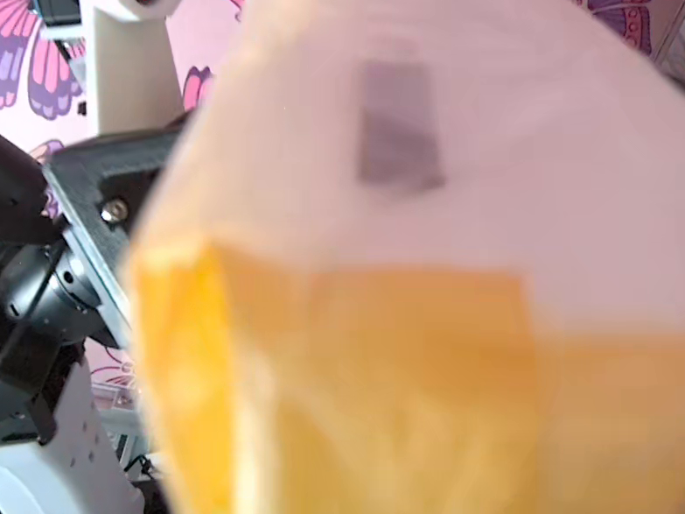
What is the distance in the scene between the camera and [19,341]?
303mm

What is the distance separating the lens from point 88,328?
309 millimetres

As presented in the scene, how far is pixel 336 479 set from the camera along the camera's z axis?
0.067 meters

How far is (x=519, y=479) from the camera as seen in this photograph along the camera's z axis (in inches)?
2.51

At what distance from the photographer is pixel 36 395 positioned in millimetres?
326

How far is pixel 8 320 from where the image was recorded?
299mm

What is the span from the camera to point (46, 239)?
0.276 m
